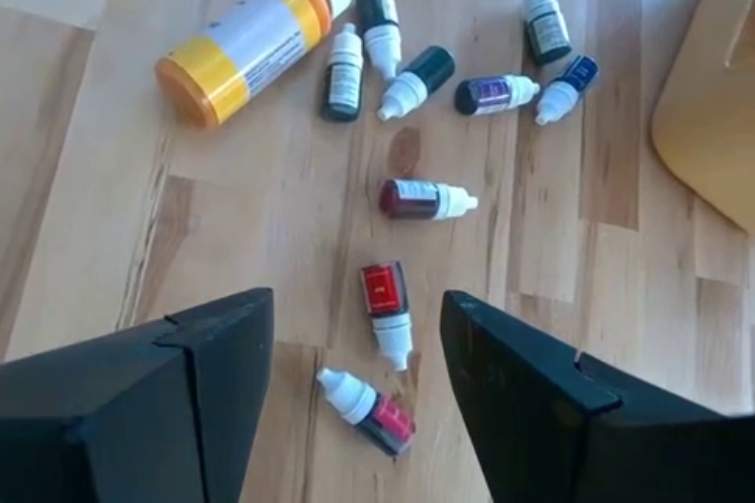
**Suppose a pointer is wrongly resting on the bottle at column 218, row 69 instead of the white cap at column 349, row 394. To fix it, should it slide right or left in the picture?**
right

**If the bottle at column 218, row 69 should be pushed away from the white cap at column 349, row 394, do the fingers go on its right or left side in the camera image?**
right

